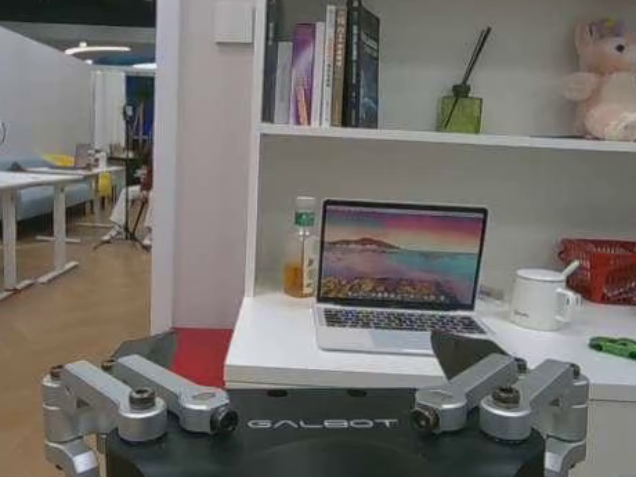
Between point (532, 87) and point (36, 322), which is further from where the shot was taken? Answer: point (36, 322)
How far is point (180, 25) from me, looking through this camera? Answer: 1.22 metres
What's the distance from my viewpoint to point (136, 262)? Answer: 4.50 metres
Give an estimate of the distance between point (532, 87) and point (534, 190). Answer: 0.24 metres
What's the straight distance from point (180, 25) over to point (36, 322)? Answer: 2.36 metres
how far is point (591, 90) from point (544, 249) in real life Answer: 0.38 metres
